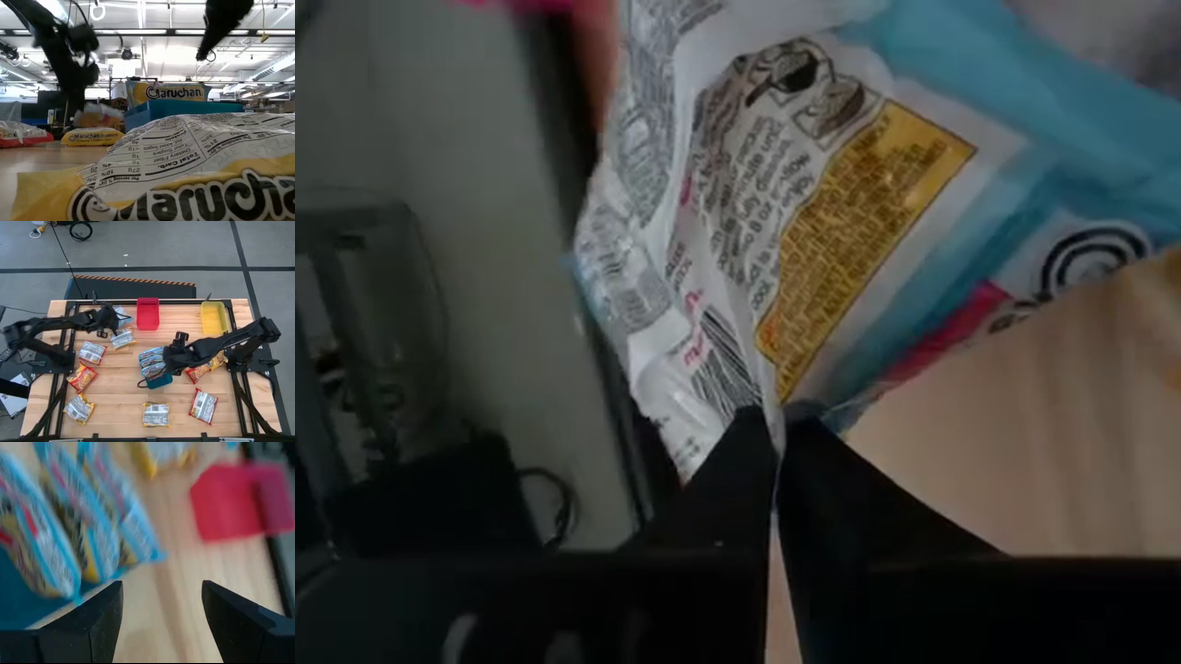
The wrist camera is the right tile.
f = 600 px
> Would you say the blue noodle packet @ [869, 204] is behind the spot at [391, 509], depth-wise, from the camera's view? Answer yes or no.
no
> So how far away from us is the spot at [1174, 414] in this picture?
around 14.6cm
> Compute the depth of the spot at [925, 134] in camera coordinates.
around 8.0cm
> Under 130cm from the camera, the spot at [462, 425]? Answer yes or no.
no
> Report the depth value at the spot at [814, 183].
around 8.9cm
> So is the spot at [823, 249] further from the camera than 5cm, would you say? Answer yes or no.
yes
